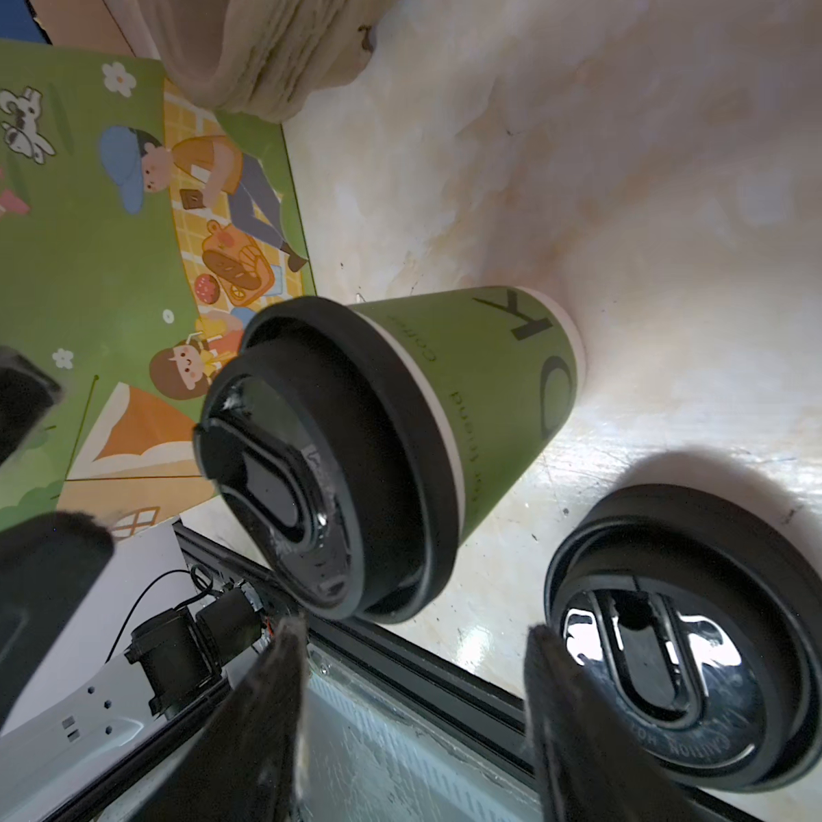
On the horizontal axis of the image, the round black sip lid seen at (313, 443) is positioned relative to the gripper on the left.
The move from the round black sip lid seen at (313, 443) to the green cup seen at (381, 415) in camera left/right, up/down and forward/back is 15 mm to the right, 6 mm up and 0 mm back.
